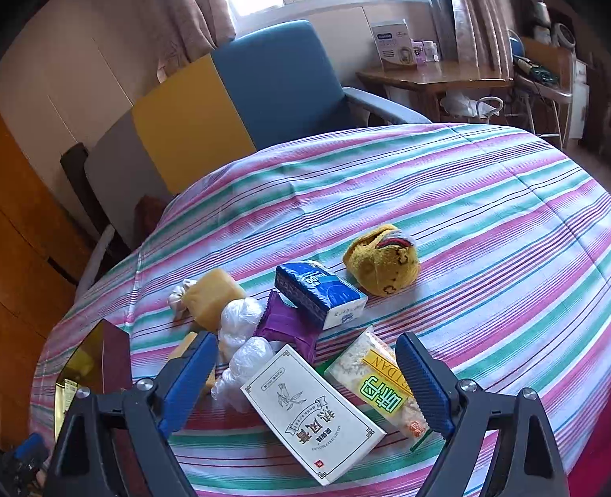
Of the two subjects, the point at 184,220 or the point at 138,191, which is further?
the point at 138,191

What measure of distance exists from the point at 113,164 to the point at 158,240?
2.282 feet

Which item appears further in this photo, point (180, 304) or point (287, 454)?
point (180, 304)

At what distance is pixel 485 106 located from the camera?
629mm

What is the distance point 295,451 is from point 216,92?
3.061ft

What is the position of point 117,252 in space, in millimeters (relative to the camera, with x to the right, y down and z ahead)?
(-925, -1, 944)

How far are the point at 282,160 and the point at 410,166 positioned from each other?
0.669 ft

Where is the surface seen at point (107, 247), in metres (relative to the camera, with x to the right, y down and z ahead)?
(-0.941, -0.023, 0.886)

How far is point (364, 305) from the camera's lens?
0.700 feet

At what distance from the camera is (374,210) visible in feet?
0.994

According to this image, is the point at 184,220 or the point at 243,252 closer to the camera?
the point at 243,252

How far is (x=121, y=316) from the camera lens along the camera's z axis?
1.139 ft

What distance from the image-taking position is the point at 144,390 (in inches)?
2.43

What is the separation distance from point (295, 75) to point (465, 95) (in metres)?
0.628

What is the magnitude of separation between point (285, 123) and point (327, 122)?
0.489 ft

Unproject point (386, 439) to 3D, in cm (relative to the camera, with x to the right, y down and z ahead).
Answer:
(6.2, 14.3, 13.6)

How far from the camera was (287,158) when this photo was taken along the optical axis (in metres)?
0.388

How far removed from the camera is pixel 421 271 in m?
0.226

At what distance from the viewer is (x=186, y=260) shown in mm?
368

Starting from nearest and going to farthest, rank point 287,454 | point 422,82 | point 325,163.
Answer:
point 287,454
point 325,163
point 422,82

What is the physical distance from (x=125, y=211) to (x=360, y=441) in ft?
3.751

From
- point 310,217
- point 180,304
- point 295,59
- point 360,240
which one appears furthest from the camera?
point 295,59

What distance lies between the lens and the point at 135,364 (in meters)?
0.260
